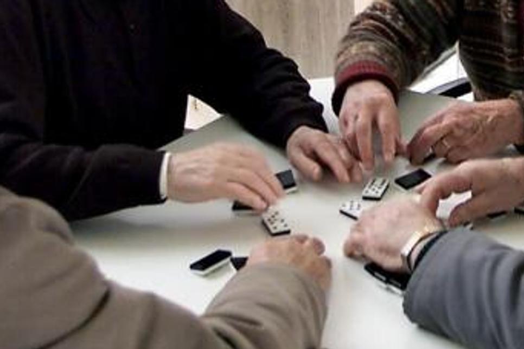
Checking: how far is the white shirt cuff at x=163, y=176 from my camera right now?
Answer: Approximately 6.1 ft.
